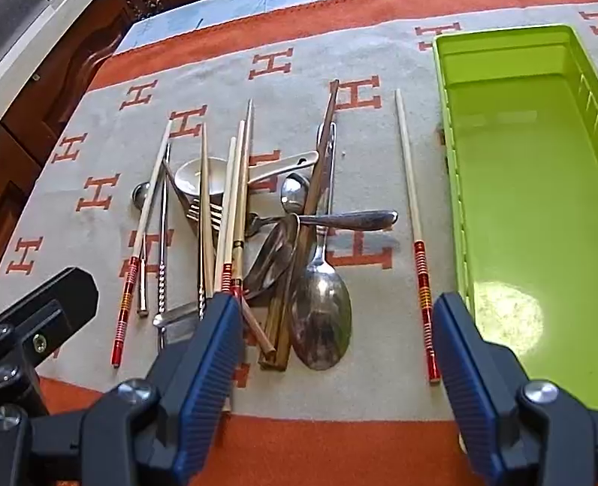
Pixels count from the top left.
[request] How far back from the lens is the spot at [415, 100]? (Unit: cm) Round it. Answer in JSON.
[reply] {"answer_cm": 35}
[request] How far from the camera would you say the spot at [312, 441] is? (Unit: cm) Round it. Answer in JSON.
[reply] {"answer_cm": 24}
[request] Check whether the distance from the camera to the spot at [283, 38] exceeds 97 centimetres. Answer in JSON.
[reply] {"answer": false}
[request] Can you measure the spot at [470, 252] to the spot at [466, 12]? (Unit: cm) Round it. Answer in JSON.
[reply] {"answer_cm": 28}
[request] What distance separates the spot at [470, 252] from the camera? (Unit: cm) Round it. Answer in JSON.
[reply] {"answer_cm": 27}
[request] Compute the depth of the spot at [466, 12] in camera coordinates. (Unit: cm) Round it. Answer in JSON.
[reply] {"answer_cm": 40}
